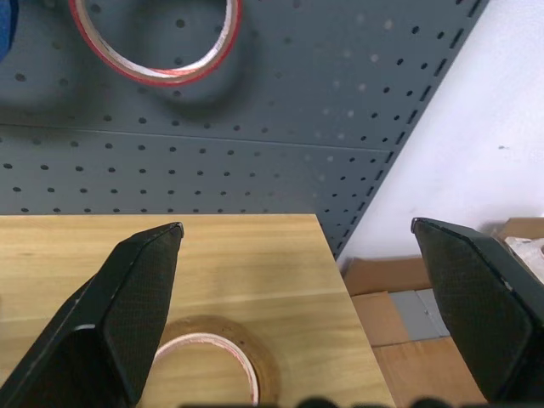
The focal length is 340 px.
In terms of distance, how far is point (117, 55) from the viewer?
7.05 inches

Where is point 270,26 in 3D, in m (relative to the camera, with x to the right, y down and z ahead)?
(0.002, -0.115, 0.216)

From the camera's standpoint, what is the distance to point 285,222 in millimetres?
361

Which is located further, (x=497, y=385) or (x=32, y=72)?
(x=32, y=72)

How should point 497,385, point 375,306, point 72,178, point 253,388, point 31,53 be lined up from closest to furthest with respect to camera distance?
point 497,385
point 31,53
point 253,388
point 72,178
point 375,306

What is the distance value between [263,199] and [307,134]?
8.5 centimetres

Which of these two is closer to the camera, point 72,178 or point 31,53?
point 31,53

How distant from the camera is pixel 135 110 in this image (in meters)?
0.240

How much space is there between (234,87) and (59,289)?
0.203 metres

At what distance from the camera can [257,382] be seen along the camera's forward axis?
0.234 meters

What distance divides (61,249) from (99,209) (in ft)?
0.154

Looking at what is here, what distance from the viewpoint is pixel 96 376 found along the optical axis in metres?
0.063

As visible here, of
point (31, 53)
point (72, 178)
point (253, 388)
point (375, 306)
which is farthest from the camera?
point (375, 306)

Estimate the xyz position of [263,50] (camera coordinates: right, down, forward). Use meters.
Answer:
(-0.003, -0.104, 0.226)

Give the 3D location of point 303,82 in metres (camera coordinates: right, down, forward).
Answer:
(0.027, -0.092, 0.252)

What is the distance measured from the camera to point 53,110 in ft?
0.748

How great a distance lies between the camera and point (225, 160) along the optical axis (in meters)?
0.294

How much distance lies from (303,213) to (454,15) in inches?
8.76

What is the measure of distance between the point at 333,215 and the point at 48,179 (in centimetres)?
28.5

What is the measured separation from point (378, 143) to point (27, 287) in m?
0.318

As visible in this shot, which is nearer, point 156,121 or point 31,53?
point 31,53

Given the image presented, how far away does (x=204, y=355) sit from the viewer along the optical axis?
244 mm

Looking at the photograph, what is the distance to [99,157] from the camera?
26.5 centimetres
